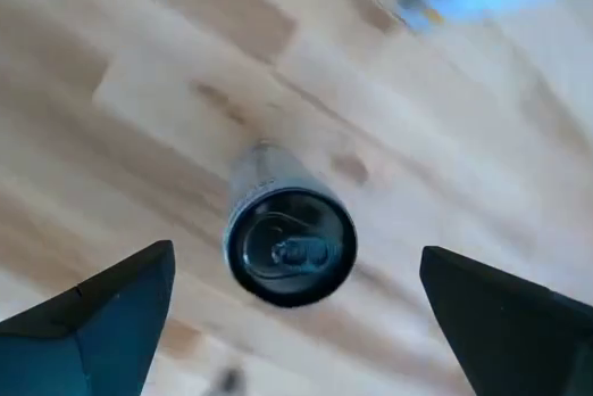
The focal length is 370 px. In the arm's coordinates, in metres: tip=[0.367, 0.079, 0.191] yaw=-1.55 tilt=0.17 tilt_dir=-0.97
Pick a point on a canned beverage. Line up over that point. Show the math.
Canned beverage: at (291, 247)
Where the gripper would land: (284, 214)
Offset right in the picture ≈ 0.003 m
Offset up in the picture ≈ -0.013 m
Picture right, in the arm's axes = (cos(yaw), sin(yaw)) = (cos(-1.55), sin(-1.55)) = (0.021, -1.000)
Picture up, in the arm's axes = (-sin(yaw), cos(yaw)) = (1.000, 0.021)
Move = offset right * picture right + offset up * picture up = 0.003 * (0.021, -1.000) + (-0.013) * (1.000, 0.021) = (-0.013, -0.003) m
New position = tip + move = (0.367, 0.079) + (-0.013, -0.003) = (0.354, 0.076) m
Length of the move = sqrt((-0.013)^2 + (-0.003)^2) = 0.013 m
Lined up to begin with (within 0.02 m)? 0.013 < 0.02, so yes
